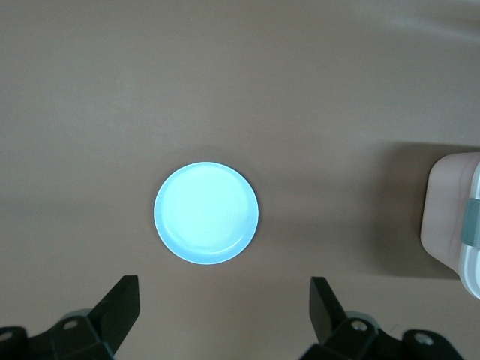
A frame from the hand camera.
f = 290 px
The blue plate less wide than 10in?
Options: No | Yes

Yes

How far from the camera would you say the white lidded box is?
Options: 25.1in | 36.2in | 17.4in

17.4in

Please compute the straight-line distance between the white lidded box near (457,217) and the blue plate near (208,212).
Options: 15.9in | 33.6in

15.9in

